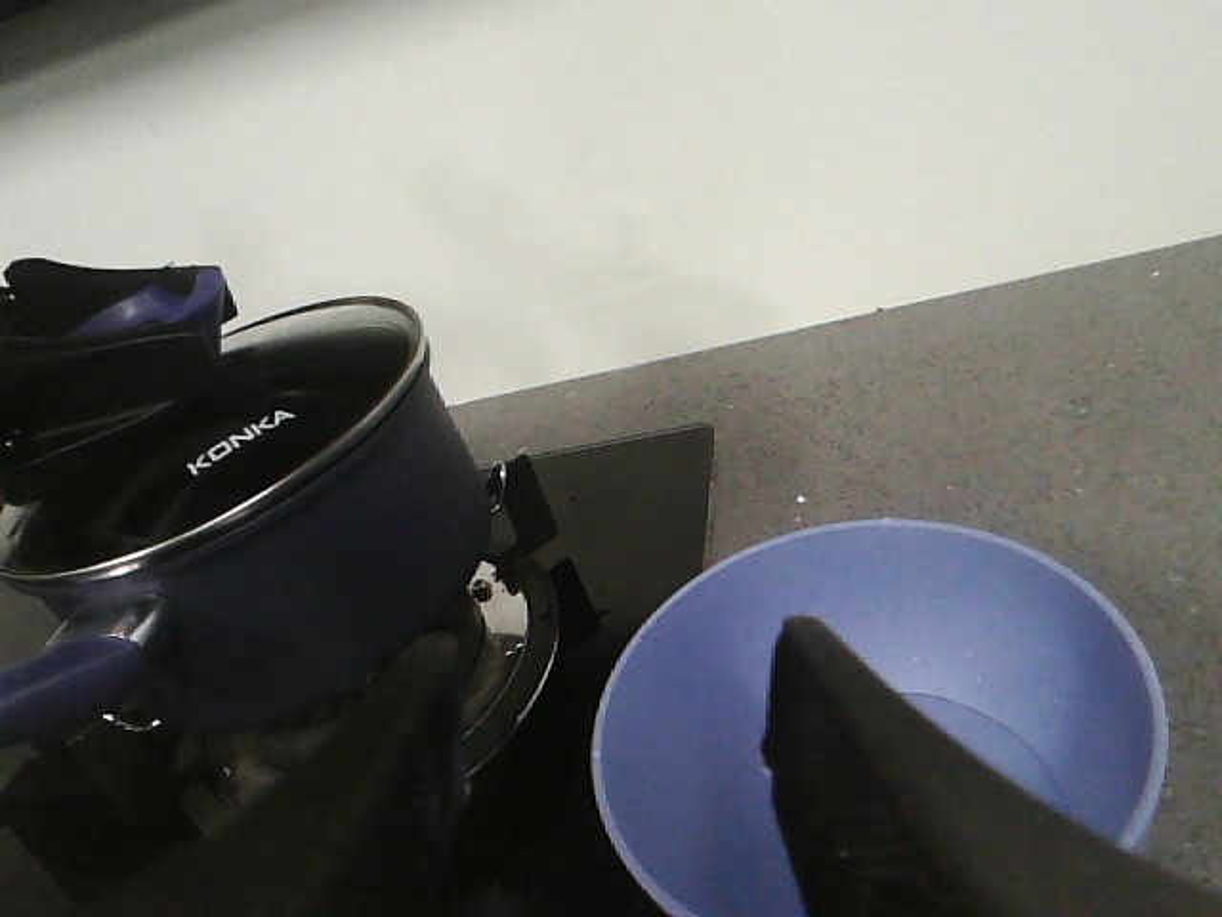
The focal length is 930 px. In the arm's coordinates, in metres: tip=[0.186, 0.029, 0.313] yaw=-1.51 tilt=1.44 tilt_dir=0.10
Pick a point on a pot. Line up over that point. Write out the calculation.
Pot: at (264, 535)
Spot straight below the gripper: below the picture
Offset right in the picture ≈ -0.131 m
Offset up in the picture ≈ 0.161 m
Picture right, in the arm's axes = (cos(yaw), sin(yaw)) = (cos(-1.51), sin(-1.51)) = (0.061, -0.998)
Picture up, in the arm's axes = (-sin(yaw), cos(yaw)) = (0.998, 0.061)
Move = offset right × picture right + offset up × picture up = -0.131 × (0.061, -0.998) + 0.161 × (0.998, 0.061) = (0.153, 0.141) m
Target = tip + move = (0.186, 0.029) + (0.153, 0.141) = (0.339, 0.170) m
Distance to move = √(0.153² + 0.141²) = 0.208 m
Lined up before the move (within 0.02 m)? 0.208 ≥ 0.02, so no
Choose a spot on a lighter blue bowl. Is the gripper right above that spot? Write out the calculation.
Lighter blue bowl: at (990, 635)
Spot straight below the gripper: below the picture
Offset right in the picture ≈ 0.077 m
Offset up in the picture ≈ 0.144 m
Picture right, in the arm's axes = (cos(yaw), sin(yaw)) = (cos(-1.51), sin(-1.51)) = (0.061, -0.998)
Picture up, in the arm's axes = (-sin(yaw), cos(yaw)) = (0.998, 0.061)
Move = offset right × picture right + offset up × picture up = 0.077 × (0.061, -0.998) + 0.144 × (0.998, 0.061) = (0.148, -0.068) m
Target = tip + move = (0.186, 0.029) + (0.148, -0.068) = (0.334, -0.039) m
Distance to move = √(0.148² + (-0.068)²) = 0.163 m
Lined up (within 0.02 m)? 0.163 ≥ 0.02, so no
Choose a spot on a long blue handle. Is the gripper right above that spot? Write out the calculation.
Long blue handle: at (79, 679)
Spot straight below the gripper: below the picture
Offset right in the picture ≈ -0.182 m
Offset up in the picture ≈ 0.123 m
Picture right, in the arm's axes = (cos(yaw), sin(yaw)) = (cos(-1.51), sin(-1.51)) = (0.061, -0.998)
Picture up, in the arm's axes = (-sin(yaw), cos(yaw)) = (0.998, 0.061)
Move = offset right × picture right + offset up × picture up = -0.182 × (0.061, -0.998) + 0.123 × (0.998, 0.061) = (0.112, 0.189) m
Target = tip + move = (0.186, 0.029) + (0.112, 0.189) = (0.298, 0.218) m
Distance to move = √(0.112² + 0.189²) = 0.220 m
Lined up (within 0.02 m)? 0.220 ≥ 0.02, so no
